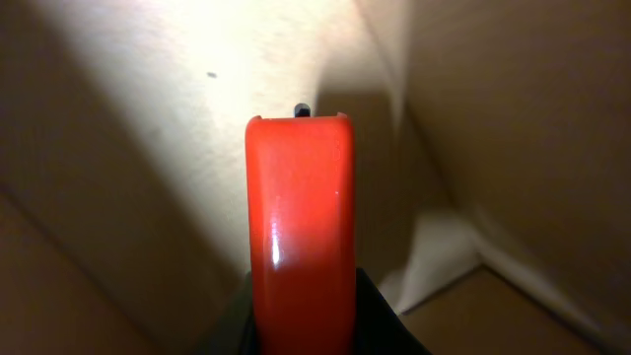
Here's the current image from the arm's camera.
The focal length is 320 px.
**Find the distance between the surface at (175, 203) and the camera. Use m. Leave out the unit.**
0.11

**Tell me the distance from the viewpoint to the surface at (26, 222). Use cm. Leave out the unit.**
10

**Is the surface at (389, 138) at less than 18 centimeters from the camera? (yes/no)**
yes

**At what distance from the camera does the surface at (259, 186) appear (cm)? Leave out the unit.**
6

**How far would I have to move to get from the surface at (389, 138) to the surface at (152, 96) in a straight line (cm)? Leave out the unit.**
8

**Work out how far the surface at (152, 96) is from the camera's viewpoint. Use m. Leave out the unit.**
0.10

